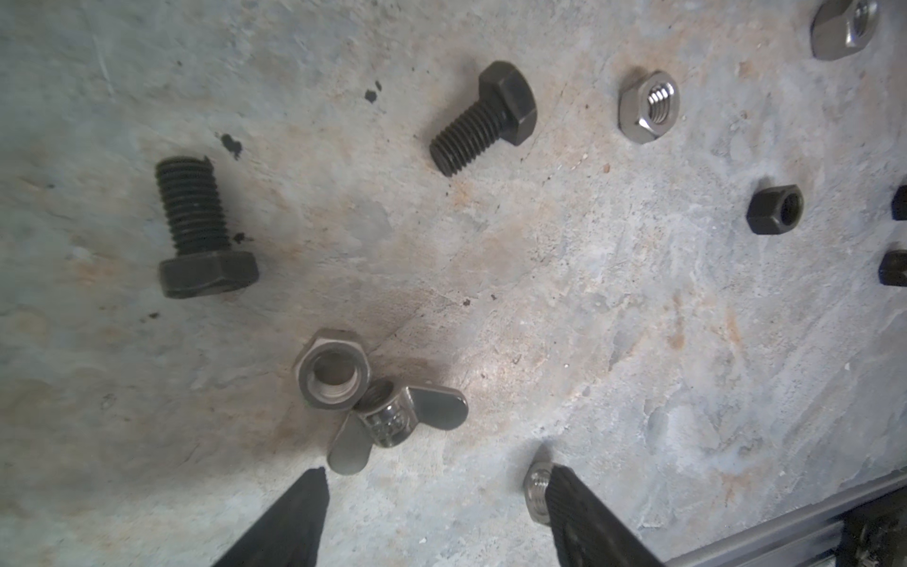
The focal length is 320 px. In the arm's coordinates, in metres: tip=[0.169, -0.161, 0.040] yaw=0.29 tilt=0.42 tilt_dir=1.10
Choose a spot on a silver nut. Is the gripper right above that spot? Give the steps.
Silver nut: pixel (650, 101)
Spot straight below the gripper: (417, 440)
Gap right in the picture ≈ 0.100 m
Gap up in the picture ≈ 0.119 m
Picture right, in the arm's axes = (cos(yaw), sin(yaw)) = (cos(0.29), sin(0.29)) = (0.958, 0.286)
Picture up, in the arm's axes = (-sin(yaw), cos(yaw)) = (-0.286, 0.958)
Move = gap right · picture right + gap up · picture up = 0.100 · (0.958, 0.286) + 0.119 · (-0.286, 0.958) = (0.062, 0.143) m
New position = tip + move = (0.169, -0.161) + (0.062, 0.143) = (0.231, -0.018) m
Length of the move = √(0.062² + 0.143²) = 0.156 m
Lined up (within 0.02 m)? 0.156 ≥ 0.02, so no
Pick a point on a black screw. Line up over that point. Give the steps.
Black screw: pixel (209, 268)
Spot straight below the gripper: (417, 440)
Gap right in the picture ≈ -0.056 m
Gap up in the picture ≈ 0.060 m
Picture right, in the arm's axes = (cos(yaw), sin(yaw)) = (cos(0.29), sin(0.29)) = (0.958, 0.286)
Picture up, in the arm's axes = (-sin(yaw), cos(yaw)) = (-0.286, 0.958)
Move = gap right · picture right + gap up · picture up = -0.056 · (0.958, 0.286) + 0.060 · (-0.286, 0.958) = (-0.071, 0.041) m
New position = tip + move = (0.169, -0.161) + (-0.071, 0.041) = (0.098, -0.120) m
Length of the move = √((-0.071)² + 0.041²) = 0.082 m
Lined up before the move (within 0.02 m)? 0.082 ≥ 0.02, so no
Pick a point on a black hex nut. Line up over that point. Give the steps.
Black hex nut: pixel (776, 205)
Spot straight below the gripper: (417, 440)
Gap right in the picture ≈ 0.183 m
Gap up in the picture ≈ 0.083 m
Picture right, in the arm's axes = (cos(yaw), sin(yaw)) = (cos(0.29), sin(0.29)) = (0.958, 0.286)
Picture up, in the arm's axes = (-sin(yaw), cos(yaw)) = (-0.286, 0.958)
Move = gap right · picture right + gap up · picture up = 0.183 · (0.958, 0.286) + 0.083 · (-0.286, 0.958) = (0.152, 0.132) m
New position = tip + move = (0.169, -0.161) + (0.152, 0.132) = (0.321, -0.029) m
Length of the move = √(0.152² + 0.132²) = 0.201 m
Lined up before the move (within 0.02 m)? 0.201 ≥ 0.02, so no
